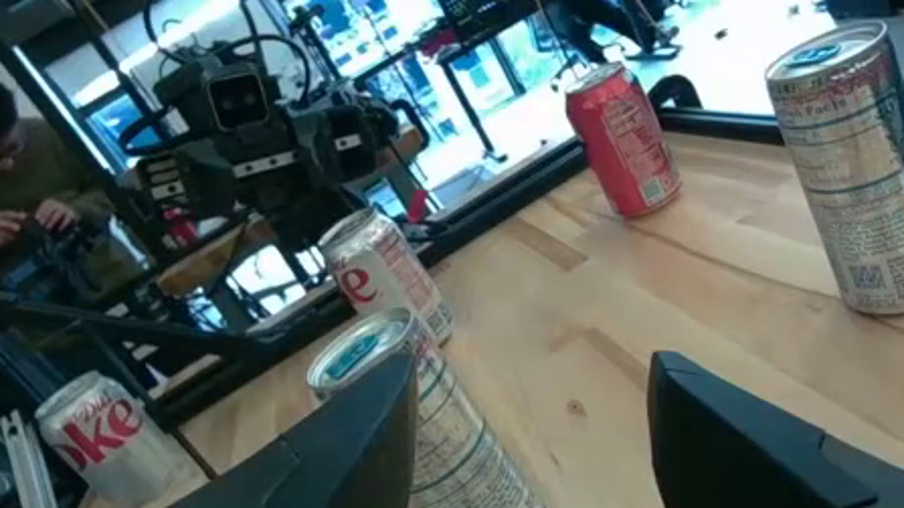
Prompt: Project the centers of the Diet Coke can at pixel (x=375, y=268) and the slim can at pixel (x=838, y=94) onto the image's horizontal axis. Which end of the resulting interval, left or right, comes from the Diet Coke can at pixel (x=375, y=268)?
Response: left

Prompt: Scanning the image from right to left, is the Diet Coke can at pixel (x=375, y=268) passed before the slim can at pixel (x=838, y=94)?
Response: no

